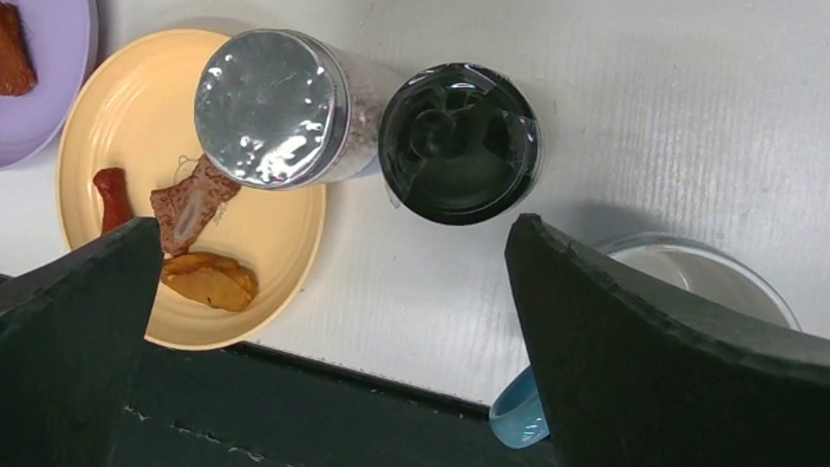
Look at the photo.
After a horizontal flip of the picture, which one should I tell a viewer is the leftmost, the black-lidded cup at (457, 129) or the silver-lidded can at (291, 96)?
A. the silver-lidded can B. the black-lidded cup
B. the black-lidded cup
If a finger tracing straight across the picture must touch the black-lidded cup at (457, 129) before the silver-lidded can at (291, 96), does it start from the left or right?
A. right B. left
A. right
